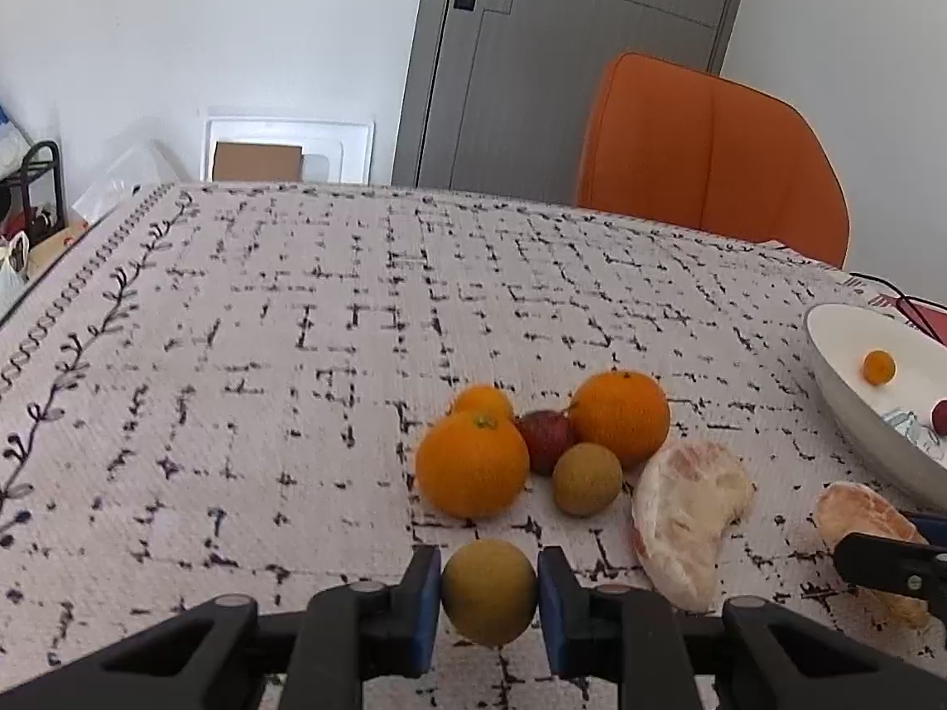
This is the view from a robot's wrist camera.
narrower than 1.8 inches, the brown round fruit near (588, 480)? Yes
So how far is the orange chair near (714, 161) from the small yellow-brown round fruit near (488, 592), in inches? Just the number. 33.8
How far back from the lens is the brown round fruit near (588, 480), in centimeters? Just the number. 21.9
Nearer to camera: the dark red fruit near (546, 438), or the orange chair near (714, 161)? dark red fruit
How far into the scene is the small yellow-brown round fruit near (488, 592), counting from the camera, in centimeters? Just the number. 12.8
